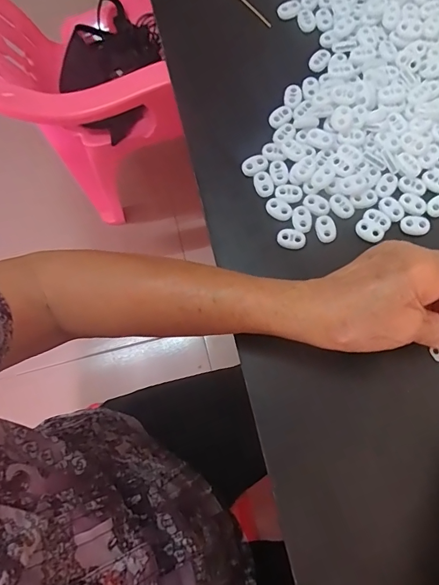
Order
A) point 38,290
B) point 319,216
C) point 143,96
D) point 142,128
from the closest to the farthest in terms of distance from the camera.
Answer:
1. point 38,290
2. point 319,216
3. point 143,96
4. point 142,128

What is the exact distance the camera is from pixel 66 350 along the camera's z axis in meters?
1.102

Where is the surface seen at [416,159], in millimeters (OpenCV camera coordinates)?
(160, -108, 337)

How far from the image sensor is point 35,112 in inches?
28.63

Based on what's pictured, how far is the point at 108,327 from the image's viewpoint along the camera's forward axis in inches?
12.53

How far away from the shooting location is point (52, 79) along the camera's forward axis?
0.975 m

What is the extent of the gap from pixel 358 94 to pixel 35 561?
0.408 metres

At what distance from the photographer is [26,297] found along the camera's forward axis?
0.305 meters

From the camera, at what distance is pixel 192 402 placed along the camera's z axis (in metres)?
0.574

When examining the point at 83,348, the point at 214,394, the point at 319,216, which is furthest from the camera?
the point at 83,348

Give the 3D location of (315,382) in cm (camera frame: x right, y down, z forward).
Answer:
(7.3, 6.9, 31.6)

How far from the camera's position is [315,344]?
265mm

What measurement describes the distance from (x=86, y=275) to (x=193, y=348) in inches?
35.01

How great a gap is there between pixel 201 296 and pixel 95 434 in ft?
0.753

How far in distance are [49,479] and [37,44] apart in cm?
103.9

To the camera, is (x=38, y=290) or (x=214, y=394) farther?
(x=214, y=394)

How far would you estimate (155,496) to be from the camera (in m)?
0.347

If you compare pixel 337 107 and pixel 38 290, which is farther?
pixel 337 107

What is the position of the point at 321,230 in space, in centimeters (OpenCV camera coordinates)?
(8.2, -5.0, 33.7)

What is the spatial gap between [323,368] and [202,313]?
10.4 centimetres

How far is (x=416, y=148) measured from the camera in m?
0.336

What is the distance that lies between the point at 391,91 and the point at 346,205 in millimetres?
106

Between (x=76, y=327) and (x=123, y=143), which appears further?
(x=123, y=143)
